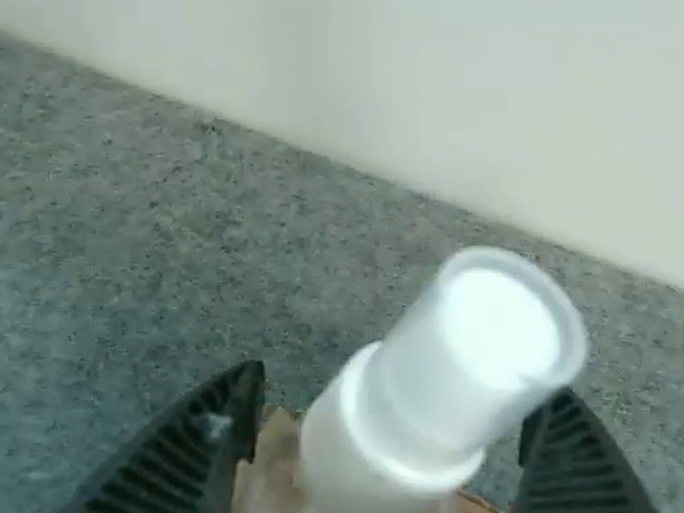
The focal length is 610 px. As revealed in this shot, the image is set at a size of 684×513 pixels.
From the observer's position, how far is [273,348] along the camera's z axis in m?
0.227

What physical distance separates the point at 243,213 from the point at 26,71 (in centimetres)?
14.7

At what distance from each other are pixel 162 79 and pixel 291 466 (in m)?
0.218

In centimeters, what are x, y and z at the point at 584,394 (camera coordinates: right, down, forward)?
(9.0, 5.1, 22.9)

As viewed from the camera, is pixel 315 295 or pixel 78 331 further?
pixel 315 295

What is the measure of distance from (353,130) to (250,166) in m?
0.051

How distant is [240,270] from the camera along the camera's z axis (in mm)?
248

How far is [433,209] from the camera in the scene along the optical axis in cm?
28.0

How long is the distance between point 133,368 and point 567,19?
196mm

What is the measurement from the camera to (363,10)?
244 millimetres

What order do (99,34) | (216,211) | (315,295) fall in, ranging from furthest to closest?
(99,34), (216,211), (315,295)

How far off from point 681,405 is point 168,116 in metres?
0.255

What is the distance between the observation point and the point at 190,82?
0.998ft

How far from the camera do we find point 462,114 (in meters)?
0.259

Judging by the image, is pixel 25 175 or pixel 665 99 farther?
pixel 25 175

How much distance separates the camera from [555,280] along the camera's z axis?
262 mm

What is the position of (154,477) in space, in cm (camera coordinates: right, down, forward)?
(-2.7, 3.2, 8.9)

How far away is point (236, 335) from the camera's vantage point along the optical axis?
0.751 feet

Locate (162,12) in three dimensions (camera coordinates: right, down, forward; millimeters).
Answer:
(-83, -112, 283)

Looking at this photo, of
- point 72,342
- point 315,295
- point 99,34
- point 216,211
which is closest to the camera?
point 72,342

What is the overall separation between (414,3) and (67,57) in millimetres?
194

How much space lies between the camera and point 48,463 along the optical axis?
19.3 cm

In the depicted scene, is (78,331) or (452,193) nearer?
(78,331)
